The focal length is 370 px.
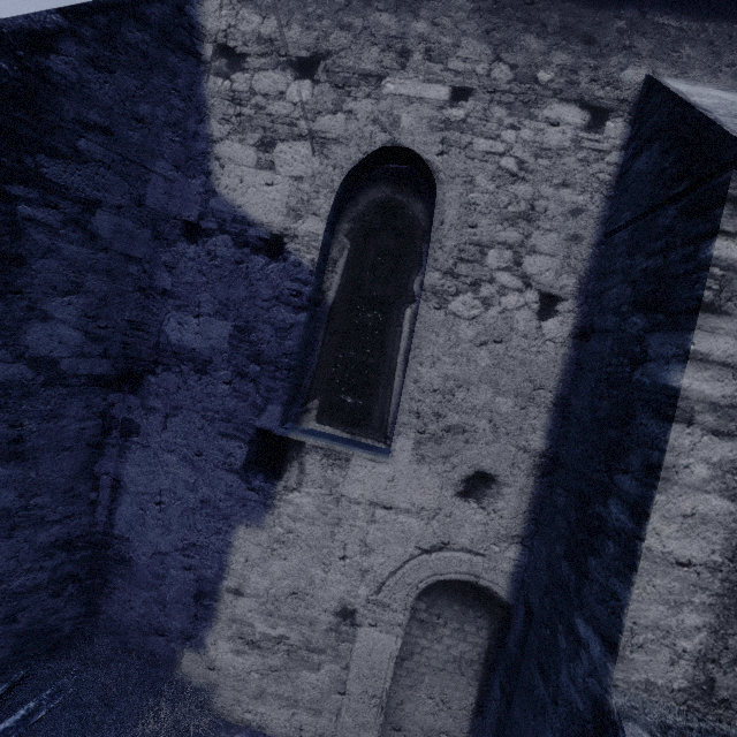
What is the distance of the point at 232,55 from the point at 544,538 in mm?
4805

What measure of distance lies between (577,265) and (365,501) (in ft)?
8.71

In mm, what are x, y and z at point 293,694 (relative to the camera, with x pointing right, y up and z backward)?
(-694, -3004, -3391)

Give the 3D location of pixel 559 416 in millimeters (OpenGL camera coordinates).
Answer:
(1578, -396, -3051)

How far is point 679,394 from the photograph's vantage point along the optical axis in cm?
183

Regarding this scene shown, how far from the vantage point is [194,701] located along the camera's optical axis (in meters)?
3.49

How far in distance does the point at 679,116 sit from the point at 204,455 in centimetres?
431

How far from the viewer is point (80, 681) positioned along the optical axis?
3.29 m

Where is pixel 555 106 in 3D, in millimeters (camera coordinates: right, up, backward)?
(1499, 2098, -2951)

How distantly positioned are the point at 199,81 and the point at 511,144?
2.75 metres

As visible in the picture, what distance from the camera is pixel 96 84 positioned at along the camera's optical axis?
281cm

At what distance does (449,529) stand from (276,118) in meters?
3.85

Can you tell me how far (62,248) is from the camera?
2898mm

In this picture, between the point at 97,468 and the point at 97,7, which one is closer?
the point at 97,7

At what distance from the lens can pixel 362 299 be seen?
11.5 ft

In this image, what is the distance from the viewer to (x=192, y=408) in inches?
133

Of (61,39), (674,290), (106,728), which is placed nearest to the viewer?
(674,290)

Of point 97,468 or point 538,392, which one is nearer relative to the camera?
point 538,392

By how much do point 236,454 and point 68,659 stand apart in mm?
2427

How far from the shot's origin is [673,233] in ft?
7.04

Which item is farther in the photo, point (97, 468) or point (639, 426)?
point (97, 468)

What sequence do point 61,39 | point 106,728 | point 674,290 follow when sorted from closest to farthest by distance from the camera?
point 674,290 < point 61,39 < point 106,728

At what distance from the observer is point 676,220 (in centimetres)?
214
